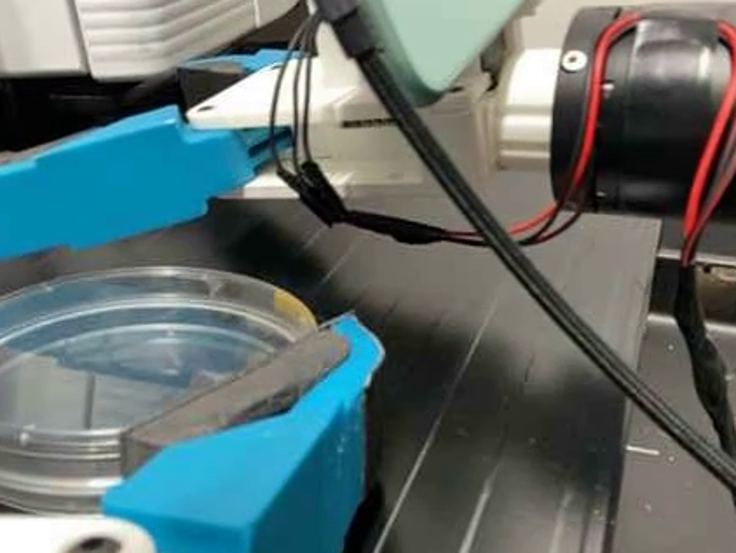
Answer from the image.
How far is the point at 513,470 located from the point at 710,60, in centimeters?

10.6

Looking at this photo, what's the depth of the point at 710,60, in centimeters?

18.1

Of the point at 0,61 and the point at 656,112, which is a longer way from the camera?

point at 0,61

